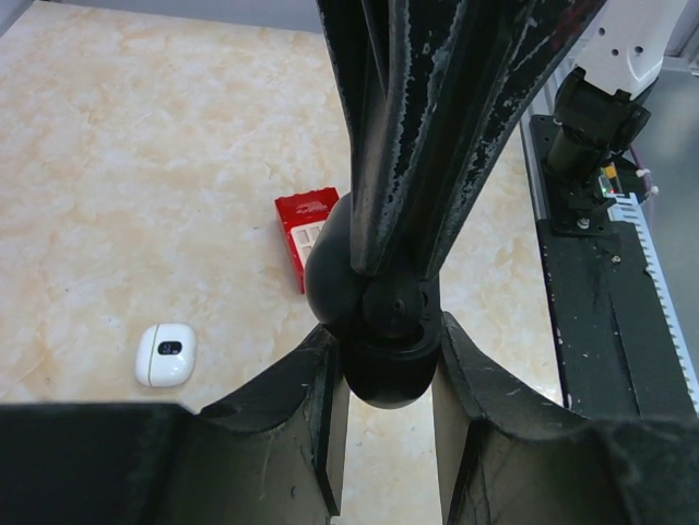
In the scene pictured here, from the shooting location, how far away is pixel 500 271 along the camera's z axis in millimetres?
480

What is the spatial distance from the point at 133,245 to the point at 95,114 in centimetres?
21.6

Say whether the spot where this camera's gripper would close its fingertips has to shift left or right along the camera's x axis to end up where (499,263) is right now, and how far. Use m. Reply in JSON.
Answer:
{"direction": "right", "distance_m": 0.146}

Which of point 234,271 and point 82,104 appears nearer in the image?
point 234,271

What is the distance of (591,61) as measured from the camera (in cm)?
41.5

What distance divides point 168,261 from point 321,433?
16.93 inches

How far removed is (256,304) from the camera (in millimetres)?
453

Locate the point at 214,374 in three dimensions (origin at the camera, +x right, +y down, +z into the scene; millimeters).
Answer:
(-114, 96, 413)

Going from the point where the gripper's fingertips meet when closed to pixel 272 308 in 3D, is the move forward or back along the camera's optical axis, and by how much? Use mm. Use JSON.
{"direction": "forward", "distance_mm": 301}

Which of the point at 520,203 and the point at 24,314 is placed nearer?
the point at 24,314

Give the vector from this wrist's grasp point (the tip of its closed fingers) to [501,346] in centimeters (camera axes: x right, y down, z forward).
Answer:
(13.1, 5.9, 28.4)

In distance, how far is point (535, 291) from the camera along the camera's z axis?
46.7 centimetres

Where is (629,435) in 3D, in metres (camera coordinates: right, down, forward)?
(0.019, 0.012, 0.031)

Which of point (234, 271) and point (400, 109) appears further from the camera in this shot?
point (234, 271)

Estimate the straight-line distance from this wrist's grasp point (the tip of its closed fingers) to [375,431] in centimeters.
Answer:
26.8

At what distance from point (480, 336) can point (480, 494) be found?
39.3 centimetres

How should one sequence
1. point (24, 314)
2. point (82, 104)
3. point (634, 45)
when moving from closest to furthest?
1. point (634, 45)
2. point (24, 314)
3. point (82, 104)

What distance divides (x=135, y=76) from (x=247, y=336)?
415 millimetres

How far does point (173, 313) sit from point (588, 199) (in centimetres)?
45.9

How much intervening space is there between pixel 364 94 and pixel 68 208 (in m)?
0.52

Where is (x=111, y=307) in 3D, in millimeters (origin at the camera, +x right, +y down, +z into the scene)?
(-215, 41, 447)

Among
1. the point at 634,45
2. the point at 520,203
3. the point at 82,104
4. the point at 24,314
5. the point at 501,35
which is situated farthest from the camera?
the point at 82,104

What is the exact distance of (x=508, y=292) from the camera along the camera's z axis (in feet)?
1.53

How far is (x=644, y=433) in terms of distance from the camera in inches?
1.22

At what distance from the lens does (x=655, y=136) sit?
1.983 feet

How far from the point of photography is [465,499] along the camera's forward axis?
2.78 inches

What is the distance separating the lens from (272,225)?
505 mm
